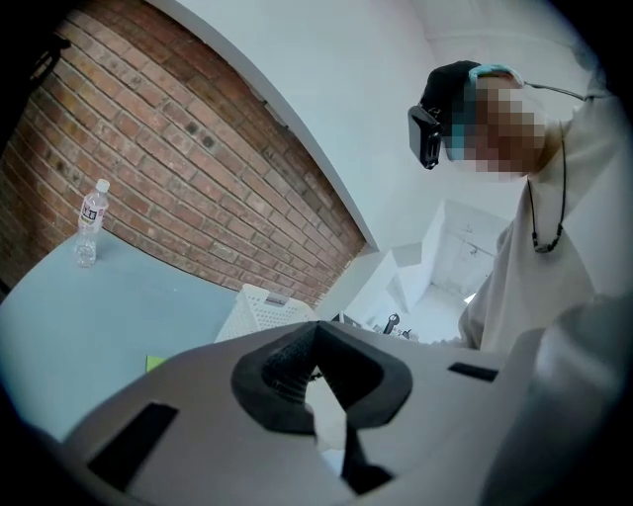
farther from lens, the basket at (x=262, y=306) or the spot at pixel (x=292, y=305):
the spot at pixel (x=292, y=305)
the spot at pixel (x=222, y=200) camera depth:
46.4 cm
spatial distance the basket at (x=262, y=306) to the spot at pixel (x=287, y=291):
47.3 cm
far object the spot at pixel (x=287, y=291) vs the spot at pixel (x=357, y=282):
the spot at pixel (x=357, y=282)
